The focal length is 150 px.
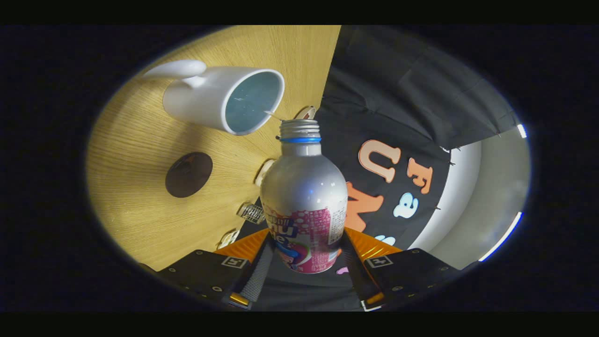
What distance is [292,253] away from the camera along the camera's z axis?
108mm

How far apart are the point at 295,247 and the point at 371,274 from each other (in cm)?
6.5

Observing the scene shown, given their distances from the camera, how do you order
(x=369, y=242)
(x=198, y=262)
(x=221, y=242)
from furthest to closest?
1. (x=221, y=242)
2. (x=369, y=242)
3. (x=198, y=262)

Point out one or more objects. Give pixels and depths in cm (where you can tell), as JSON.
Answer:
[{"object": "white cup", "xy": [224, 98]}, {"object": "table", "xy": [135, 154]}, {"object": "bottle", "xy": [303, 201], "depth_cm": 9.0}, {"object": "dark round coaster", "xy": [188, 174]}]

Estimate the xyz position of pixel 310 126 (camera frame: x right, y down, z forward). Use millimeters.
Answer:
(5, -34, 97)

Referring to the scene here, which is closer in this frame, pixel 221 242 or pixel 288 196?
pixel 288 196

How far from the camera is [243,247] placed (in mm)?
95

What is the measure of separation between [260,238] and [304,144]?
0.317 feet

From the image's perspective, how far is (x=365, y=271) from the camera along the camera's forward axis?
6.2 cm

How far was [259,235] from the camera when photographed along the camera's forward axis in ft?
0.40

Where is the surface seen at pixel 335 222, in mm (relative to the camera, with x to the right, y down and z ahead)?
(23, 43, 102)

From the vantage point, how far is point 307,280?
67.6 centimetres

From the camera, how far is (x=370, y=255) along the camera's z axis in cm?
8.0

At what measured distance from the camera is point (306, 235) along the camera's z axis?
0.10m

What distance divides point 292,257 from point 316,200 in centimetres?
7.0

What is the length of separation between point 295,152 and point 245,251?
91 millimetres

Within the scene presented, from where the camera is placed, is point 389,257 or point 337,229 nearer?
point 389,257

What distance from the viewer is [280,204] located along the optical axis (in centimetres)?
9.4
